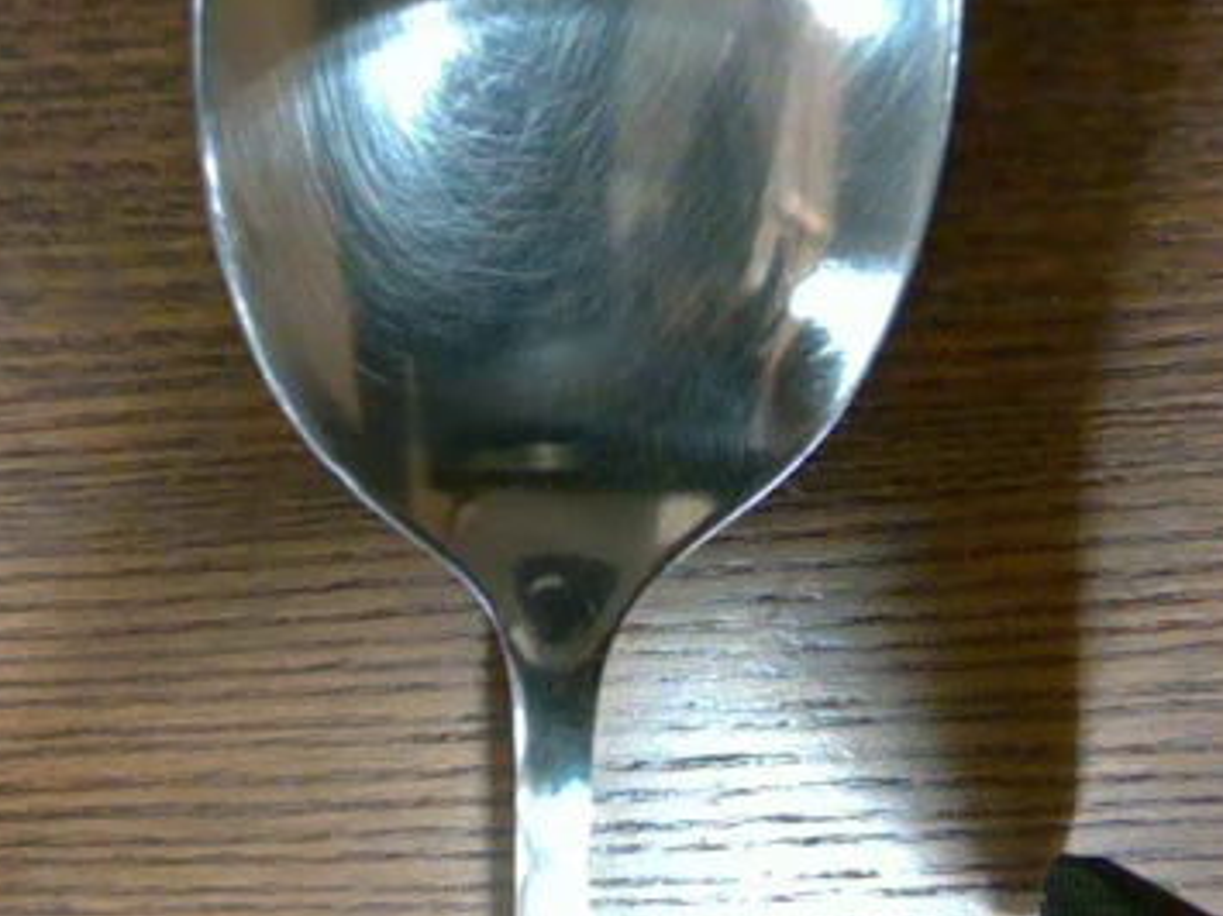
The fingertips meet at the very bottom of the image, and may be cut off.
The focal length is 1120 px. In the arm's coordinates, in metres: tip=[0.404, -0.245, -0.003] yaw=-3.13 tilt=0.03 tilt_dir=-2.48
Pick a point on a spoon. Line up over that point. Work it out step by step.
Spoon: pixel (577, 94)
Where the gripper would land: (483, 880)
Error right in the picture ≈ 0.006 m
Error up in the picture ≈ 0.066 m
Picture right, in the arm's axes = (cos(yaw), sin(yaw)) = (cos(-3.13), sin(-3.13)) = (-1.000, -0.012)
Picture up, in the arm's axes = (-sin(yaw), cos(yaw)) = (0.012, -1.000)
Move = error right × picture right + error up × picture up = 0.006 × (-1.000, -0.012) + 0.066 × (0.012, -1.000) = (-0.005, -0.066) m
Target = tip + move = (0.404, -0.245) + (-0.005, -0.066) = (0.399, -0.311) m
Length of the move = √((-0.005)² + (-0.066)²) = 0.066 m
Already lined up (within 0.02 m)? 0.066 ≥ 0.02, so no
